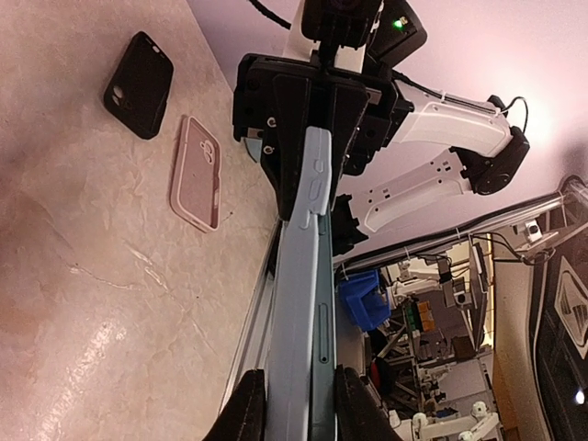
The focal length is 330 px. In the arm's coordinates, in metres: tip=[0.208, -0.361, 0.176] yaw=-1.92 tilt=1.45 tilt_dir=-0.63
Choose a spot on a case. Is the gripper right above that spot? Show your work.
Case: pixel (296, 294)
Spot straight below the gripper: (52, 390)
Gap right in the picture ≈ -0.018 m (measured parallel to the ground, though from here the point appears right of the landing spot)
Gap up in the picture ≈ 0.021 m
Picture right, in the arm's axes = (cos(yaw), sin(yaw)) = (cos(-1.92), sin(-1.92)) = (-0.342, -0.940)
Picture up, in the arm's axes = (-sin(yaw), cos(yaw)) = (0.940, -0.342)
Move = gap right × picture right + gap up × picture up = -0.018 × (-0.342, -0.940) + 0.021 × (0.940, -0.342) = (0.026, 0.010) m
Goal = tip + move = (0.208, -0.361) + (0.026, 0.010) = (0.234, -0.351) m
Length of the move = √(0.026² + 0.010²) = 0.028 m
Lined up (within 0.02 m)? 0.028 ≥ 0.02, so no
